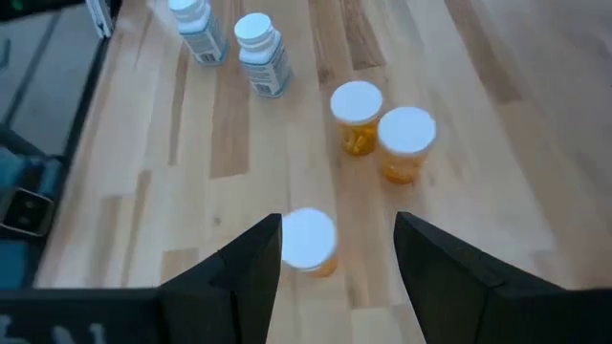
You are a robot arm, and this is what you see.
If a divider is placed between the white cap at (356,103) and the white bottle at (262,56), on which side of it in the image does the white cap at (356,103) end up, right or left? right
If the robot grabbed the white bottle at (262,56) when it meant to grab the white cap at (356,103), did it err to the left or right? left
